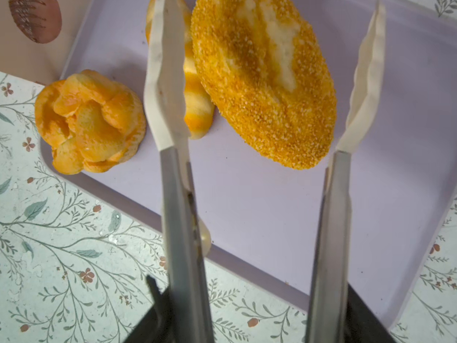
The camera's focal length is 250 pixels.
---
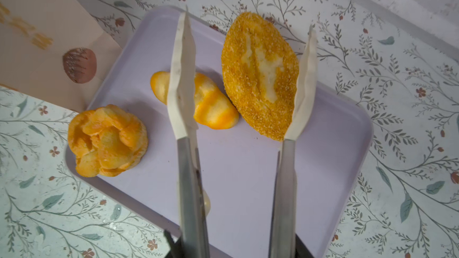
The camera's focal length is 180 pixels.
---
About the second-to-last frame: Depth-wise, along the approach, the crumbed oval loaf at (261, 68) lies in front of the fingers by 11.3 cm.
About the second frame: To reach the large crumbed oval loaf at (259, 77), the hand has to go right.
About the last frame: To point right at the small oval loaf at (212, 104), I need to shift 3.3 cm left and 2.2 cm up.
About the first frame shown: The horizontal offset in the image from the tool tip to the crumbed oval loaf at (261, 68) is 0.3 cm right.
